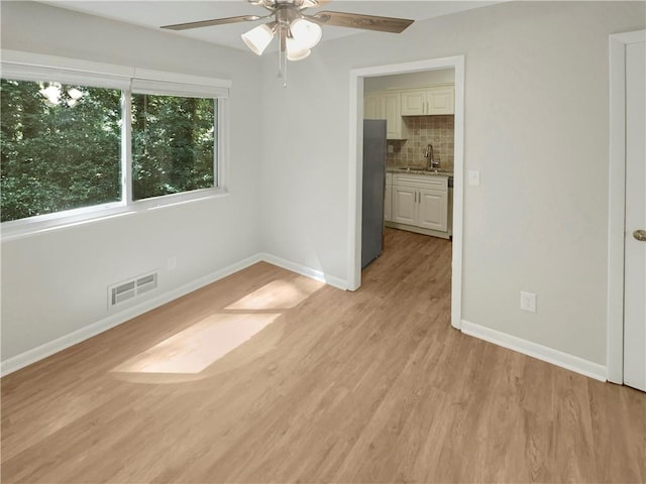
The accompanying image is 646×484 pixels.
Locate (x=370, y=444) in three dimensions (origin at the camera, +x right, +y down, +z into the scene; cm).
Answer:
(25, 104, 207)

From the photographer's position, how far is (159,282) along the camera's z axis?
3.73 metres

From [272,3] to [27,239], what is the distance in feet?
7.49

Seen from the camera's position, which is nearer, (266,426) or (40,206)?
(266,426)

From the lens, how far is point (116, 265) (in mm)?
3330

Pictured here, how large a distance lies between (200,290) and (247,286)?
0.47 meters

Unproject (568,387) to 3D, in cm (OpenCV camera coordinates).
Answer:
(154, 91, 252)

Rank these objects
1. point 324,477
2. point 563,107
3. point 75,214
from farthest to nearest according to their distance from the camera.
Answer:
1. point 75,214
2. point 563,107
3. point 324,477

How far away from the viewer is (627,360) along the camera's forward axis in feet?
8.20

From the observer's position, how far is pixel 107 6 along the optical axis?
2.77 m

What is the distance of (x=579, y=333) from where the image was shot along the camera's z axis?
105 inches

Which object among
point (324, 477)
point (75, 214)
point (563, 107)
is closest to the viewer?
point (324, 477)

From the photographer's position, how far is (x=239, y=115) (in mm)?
4348

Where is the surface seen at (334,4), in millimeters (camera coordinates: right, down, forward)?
(78, -1600, 2711)

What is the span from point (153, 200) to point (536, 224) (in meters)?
3.18

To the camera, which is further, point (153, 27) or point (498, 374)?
point (153, 27)

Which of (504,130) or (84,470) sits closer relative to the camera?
(84,470)

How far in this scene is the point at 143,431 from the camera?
2.15 meters

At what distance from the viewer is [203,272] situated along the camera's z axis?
421 cm

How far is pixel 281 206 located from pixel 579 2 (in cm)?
315

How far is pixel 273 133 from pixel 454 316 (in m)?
2.75

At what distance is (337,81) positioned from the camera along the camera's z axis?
3805 mm

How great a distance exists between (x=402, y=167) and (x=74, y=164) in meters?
4.89
